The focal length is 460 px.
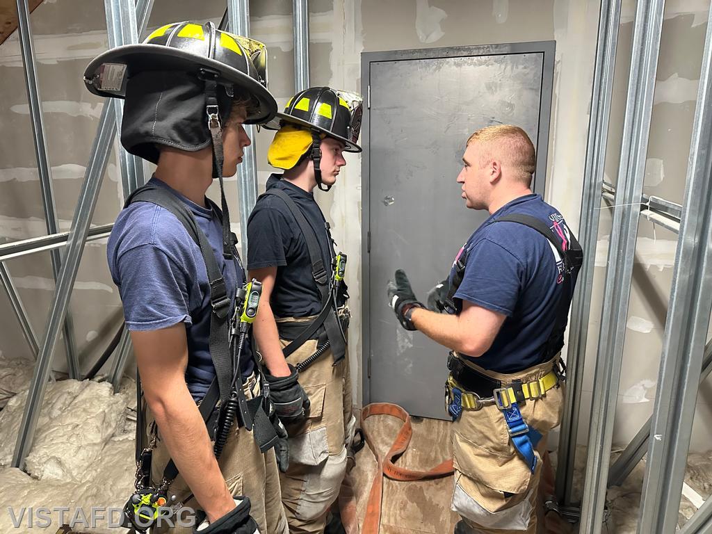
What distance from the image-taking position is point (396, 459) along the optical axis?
240 cm

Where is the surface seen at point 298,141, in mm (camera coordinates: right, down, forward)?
(-210, -460, 1687)

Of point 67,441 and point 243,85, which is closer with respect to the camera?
point 243,85

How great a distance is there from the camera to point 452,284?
1445mm

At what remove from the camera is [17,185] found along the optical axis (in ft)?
9.09

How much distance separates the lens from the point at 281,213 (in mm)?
1552

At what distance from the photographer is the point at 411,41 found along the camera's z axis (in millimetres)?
2293

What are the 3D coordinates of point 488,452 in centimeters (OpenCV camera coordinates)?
(42, 59, 146)

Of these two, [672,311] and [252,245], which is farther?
[252,245]

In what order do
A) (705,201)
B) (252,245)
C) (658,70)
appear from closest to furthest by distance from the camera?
(705,201) → (252,245) → (658,70)

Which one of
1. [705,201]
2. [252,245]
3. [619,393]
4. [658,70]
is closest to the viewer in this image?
[705,201]

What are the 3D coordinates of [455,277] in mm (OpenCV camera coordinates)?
(308, 31, 1432)

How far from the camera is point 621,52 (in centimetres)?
205

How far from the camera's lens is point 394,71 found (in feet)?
7.63

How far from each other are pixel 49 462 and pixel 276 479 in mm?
1466

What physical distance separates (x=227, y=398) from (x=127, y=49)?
0.73 metres

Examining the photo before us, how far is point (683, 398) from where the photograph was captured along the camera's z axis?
907mm

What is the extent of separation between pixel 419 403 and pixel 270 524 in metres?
1.56

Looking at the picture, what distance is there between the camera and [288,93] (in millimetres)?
2469

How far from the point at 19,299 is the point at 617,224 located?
9.65ft

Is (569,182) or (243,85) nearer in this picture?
(243,85)

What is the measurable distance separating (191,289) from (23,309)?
237 cm

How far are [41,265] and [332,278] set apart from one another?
2163 mm
